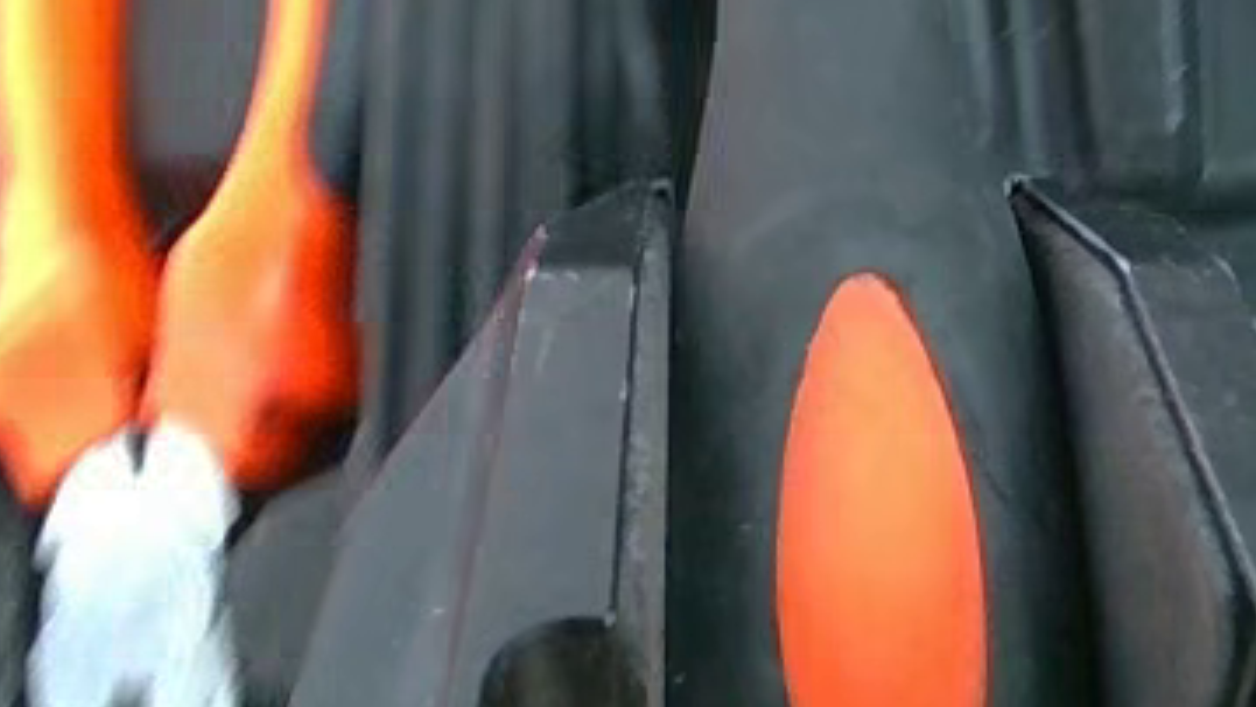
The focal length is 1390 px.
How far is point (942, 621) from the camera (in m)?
0.07
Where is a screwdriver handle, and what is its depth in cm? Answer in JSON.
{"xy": [876, 540], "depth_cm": 6.9}
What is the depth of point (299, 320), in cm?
11.3
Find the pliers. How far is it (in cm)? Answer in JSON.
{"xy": [57, 120], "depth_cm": 12.5}
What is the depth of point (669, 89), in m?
0.12
